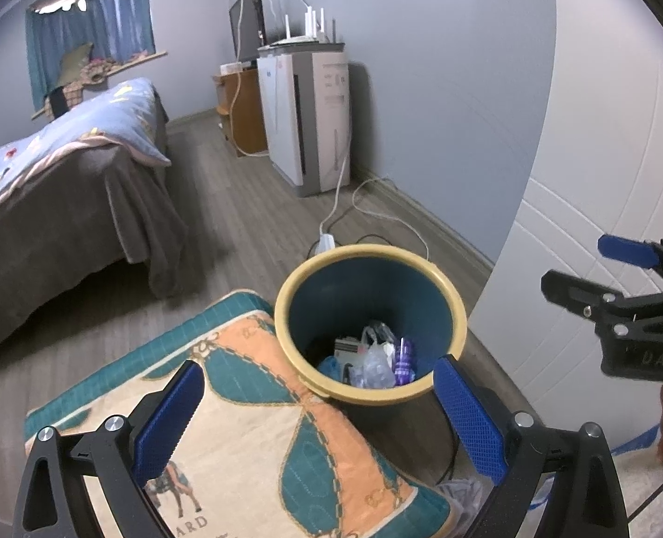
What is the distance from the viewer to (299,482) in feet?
0.773

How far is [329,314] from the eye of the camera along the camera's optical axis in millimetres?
507

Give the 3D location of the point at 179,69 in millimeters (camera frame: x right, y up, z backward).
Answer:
(-1529, 2090, -2104)

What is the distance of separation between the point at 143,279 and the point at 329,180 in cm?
78.8

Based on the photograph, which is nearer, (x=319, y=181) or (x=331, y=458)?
(x=331, y=458)

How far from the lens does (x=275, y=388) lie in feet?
1.038

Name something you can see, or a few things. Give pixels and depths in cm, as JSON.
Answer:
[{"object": "round bin", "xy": [450, 299], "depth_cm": 38.4}]

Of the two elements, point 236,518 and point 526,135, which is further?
point 526,135

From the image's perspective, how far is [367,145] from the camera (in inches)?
41.42

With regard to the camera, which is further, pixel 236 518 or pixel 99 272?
pixel 99 272

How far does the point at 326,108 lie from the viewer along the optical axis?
90.7 centimetres

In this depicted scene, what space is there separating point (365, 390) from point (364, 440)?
0.059 m

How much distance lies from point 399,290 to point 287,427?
296 mm

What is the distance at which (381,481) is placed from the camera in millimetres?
234

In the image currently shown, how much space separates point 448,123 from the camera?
663mm

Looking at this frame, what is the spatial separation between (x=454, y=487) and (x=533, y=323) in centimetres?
34.0

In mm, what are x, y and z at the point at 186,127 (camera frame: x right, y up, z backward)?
(-1401, 1409, -2300)

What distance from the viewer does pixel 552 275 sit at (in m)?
0.117
